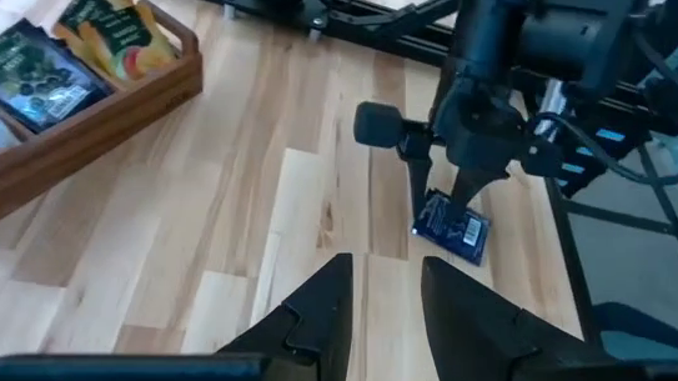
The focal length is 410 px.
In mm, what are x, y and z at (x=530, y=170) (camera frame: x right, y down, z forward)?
(169, -18, 349)

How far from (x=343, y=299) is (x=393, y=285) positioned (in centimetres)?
29.5

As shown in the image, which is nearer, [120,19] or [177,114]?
[120,19]

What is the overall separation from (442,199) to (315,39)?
265 millimetres

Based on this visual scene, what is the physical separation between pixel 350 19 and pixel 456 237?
32.0cm

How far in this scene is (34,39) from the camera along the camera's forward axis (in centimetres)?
33.2

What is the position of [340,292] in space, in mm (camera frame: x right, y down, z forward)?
(0, 20, 80)

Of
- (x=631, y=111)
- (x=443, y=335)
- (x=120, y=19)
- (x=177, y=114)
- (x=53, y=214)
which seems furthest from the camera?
(x=631, y=111)

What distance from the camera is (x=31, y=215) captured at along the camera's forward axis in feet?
1.050

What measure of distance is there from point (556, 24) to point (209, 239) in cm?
31.1

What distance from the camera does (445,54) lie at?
558 millimetres

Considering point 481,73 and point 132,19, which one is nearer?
point 481,73

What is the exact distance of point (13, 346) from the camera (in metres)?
0.269

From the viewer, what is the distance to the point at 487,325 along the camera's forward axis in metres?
0.067

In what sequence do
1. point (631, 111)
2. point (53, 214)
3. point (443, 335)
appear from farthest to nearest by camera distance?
point (631, 111)
point (53, 214)
point (443, 335)

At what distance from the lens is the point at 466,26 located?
1.052ft

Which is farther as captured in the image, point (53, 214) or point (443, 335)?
point (53, 214)

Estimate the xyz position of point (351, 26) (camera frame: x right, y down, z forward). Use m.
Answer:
(0.017, -0.212, 0.533)

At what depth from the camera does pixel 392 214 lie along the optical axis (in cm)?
40.5

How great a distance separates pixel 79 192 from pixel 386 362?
0.940 feet

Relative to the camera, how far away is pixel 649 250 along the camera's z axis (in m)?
1.737

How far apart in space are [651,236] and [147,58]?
218.6cm

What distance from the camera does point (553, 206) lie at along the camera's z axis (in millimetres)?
470
